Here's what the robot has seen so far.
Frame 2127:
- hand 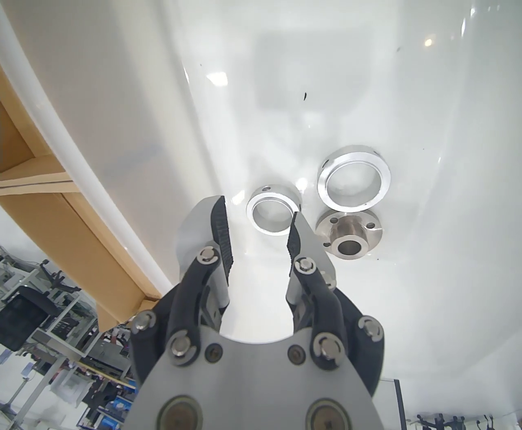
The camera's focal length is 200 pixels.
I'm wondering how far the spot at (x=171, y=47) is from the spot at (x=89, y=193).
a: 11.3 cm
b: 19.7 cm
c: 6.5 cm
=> a
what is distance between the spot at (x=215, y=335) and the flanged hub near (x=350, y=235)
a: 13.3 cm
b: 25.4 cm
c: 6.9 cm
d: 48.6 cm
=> a
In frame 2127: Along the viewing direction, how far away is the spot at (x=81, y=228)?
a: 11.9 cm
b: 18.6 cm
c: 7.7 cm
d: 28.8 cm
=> d
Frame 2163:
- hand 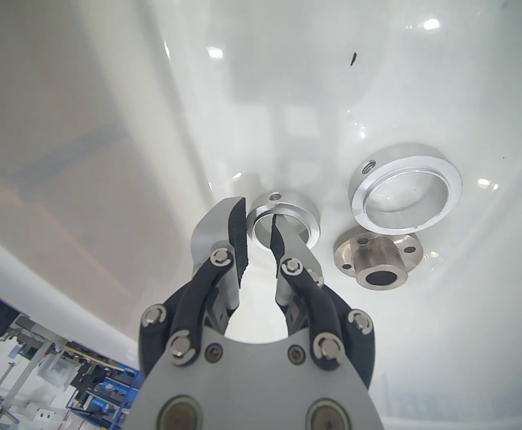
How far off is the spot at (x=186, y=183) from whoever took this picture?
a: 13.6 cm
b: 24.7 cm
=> a
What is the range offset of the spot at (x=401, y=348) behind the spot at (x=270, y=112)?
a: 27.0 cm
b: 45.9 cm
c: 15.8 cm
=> c
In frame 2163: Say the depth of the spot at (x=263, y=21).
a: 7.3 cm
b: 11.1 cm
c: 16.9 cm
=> a
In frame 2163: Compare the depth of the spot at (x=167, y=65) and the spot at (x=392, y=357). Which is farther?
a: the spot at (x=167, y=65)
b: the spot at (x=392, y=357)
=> b
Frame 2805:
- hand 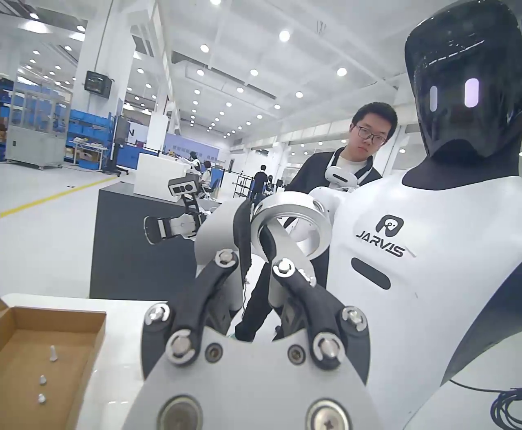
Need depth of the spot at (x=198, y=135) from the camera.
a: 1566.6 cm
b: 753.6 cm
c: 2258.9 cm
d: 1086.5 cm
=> b
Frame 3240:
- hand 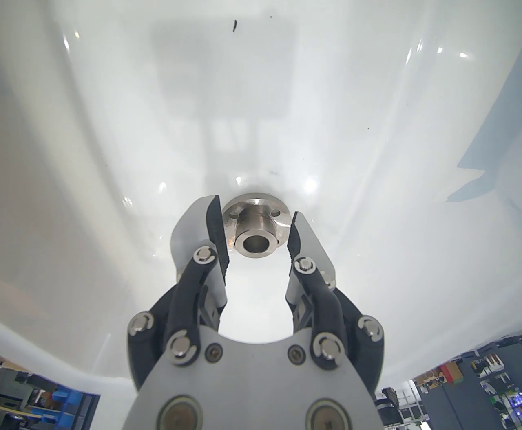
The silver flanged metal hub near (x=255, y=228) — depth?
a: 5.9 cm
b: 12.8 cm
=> b
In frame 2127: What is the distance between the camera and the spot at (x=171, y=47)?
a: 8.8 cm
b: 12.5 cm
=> b
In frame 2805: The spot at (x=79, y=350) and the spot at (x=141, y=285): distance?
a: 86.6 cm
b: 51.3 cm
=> a
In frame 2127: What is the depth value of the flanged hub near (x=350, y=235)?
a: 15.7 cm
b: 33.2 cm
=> a
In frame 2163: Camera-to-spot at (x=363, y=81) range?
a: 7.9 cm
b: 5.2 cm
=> a
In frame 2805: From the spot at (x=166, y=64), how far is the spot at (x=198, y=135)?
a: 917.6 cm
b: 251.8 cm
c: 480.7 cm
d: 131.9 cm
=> b
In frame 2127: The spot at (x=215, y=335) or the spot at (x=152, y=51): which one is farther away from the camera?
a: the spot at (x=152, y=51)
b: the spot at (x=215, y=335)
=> a
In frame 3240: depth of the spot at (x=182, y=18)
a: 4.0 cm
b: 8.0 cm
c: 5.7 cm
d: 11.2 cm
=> b
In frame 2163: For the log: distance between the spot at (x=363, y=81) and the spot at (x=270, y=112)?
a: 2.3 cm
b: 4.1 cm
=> b
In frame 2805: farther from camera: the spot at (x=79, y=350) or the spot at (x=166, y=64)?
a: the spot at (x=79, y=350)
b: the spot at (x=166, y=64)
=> b
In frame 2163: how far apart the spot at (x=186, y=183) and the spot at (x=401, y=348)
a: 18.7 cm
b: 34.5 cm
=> b
